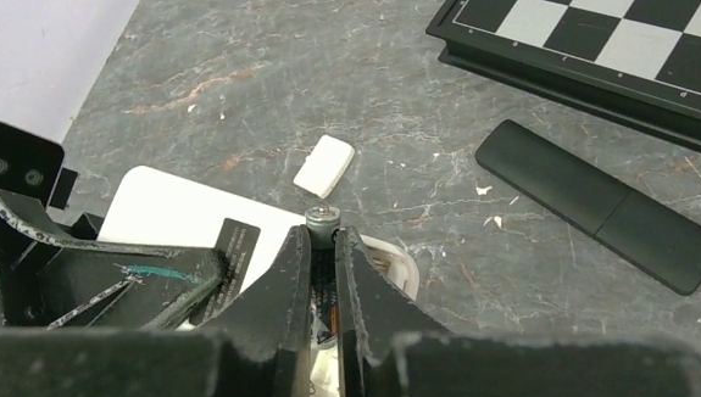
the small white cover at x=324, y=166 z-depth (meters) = 0.429
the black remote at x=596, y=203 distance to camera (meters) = 0.323
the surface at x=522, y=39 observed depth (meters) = 0.358
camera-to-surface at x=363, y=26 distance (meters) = 0.475
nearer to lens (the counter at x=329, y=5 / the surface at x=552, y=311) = surface at x=552, y=311
